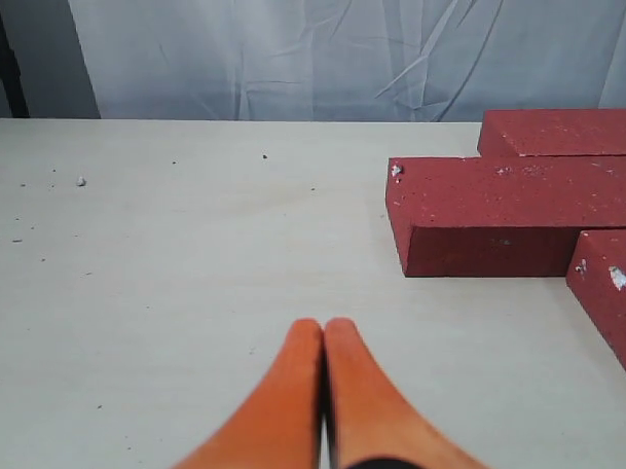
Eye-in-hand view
Give me the fingertip distance to the brick at (470,216).
301 millimeters.
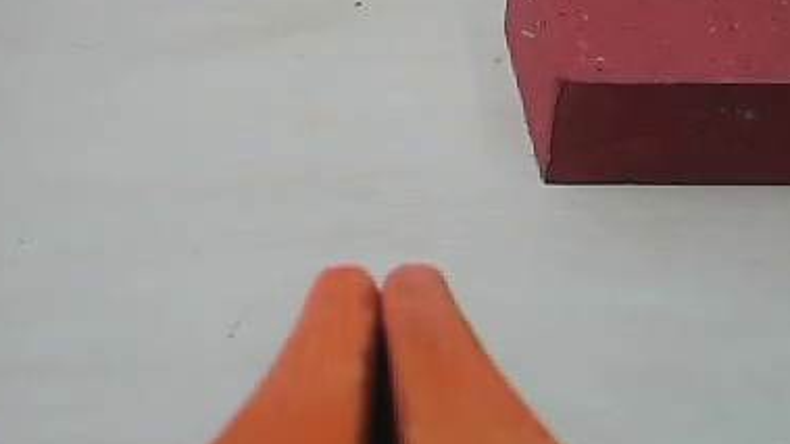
Give me the fingertip distance to the brick at (678,63).
300 millimeters.
